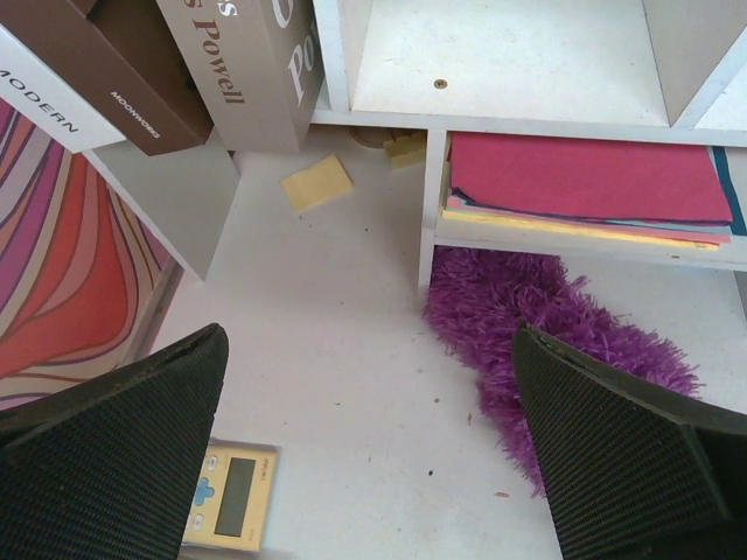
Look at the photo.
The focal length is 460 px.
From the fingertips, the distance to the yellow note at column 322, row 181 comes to 42.5 centimetres.
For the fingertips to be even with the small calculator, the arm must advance 0.7 centimetres.
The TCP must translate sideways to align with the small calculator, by 11.9 centimetres left.
